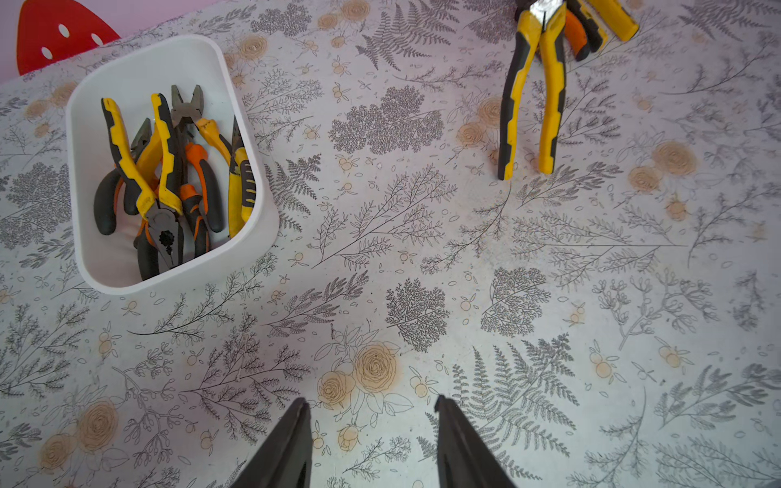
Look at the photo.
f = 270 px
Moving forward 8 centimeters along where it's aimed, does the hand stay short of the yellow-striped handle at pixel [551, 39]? Yep
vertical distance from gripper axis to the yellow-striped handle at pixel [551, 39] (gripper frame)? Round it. Up 13 centimeters
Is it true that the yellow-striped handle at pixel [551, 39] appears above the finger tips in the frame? Yep
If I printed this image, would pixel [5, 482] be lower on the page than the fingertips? Yep
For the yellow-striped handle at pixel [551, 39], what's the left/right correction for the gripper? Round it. Right 12 centimeters
